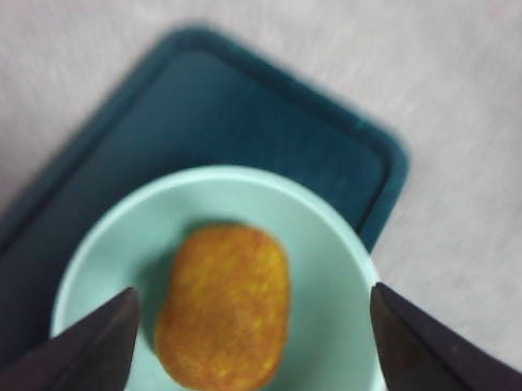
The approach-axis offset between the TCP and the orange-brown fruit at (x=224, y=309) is 2.2 inches.
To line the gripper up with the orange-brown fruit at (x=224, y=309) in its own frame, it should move 0.5 inches to the left and 1.7 inches down.
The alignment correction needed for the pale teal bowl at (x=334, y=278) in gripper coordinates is 1.3 inches to the right and 1.6 inches down.
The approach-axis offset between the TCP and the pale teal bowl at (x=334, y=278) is 3.1 inches.
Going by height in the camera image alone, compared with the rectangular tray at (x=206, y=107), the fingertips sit lower.
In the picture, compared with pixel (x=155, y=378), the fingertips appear higher.
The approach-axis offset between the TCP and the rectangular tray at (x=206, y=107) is 6.8 inches.
